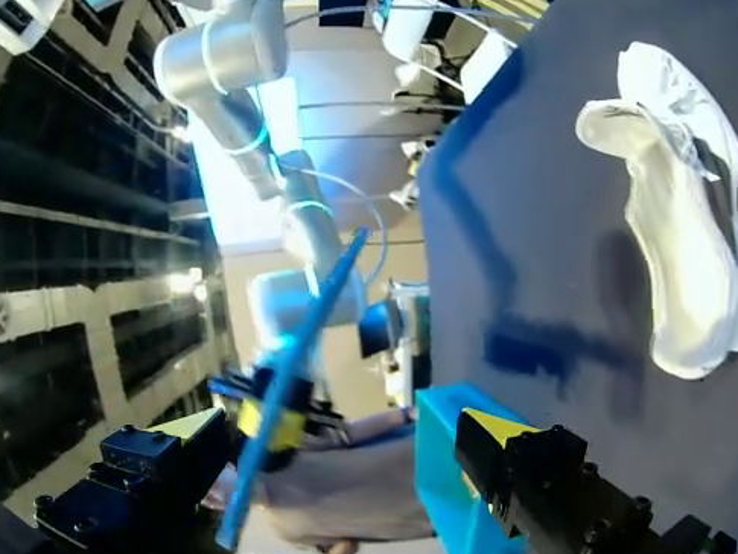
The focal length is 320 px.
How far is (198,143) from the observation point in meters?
1.599

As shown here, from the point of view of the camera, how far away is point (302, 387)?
0.308 meters

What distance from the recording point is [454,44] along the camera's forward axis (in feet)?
6.559

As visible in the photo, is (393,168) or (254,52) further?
(393,168)

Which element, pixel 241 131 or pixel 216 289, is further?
pixel 216 289

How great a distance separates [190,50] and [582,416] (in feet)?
2.358

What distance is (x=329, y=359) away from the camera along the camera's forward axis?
2479 mm

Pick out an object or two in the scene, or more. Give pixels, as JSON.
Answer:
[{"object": "shoe", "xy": [674, 224]}, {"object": "insole", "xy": [682, 254]}]

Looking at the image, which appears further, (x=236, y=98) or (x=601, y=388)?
(x=236, y=98)

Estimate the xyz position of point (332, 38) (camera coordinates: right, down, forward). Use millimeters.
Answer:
(-249, -1925, 2064)

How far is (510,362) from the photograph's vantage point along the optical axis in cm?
56.7

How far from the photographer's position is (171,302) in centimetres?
469.4

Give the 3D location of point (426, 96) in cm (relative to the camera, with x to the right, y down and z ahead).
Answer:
(38.0, -113.5, 178.1)

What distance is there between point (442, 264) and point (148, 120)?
17.948 ft

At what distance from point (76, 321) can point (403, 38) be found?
422.4 centimetres

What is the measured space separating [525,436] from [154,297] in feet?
17.764

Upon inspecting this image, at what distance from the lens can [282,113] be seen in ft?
5.319

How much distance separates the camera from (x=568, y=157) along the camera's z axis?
14.37 inches
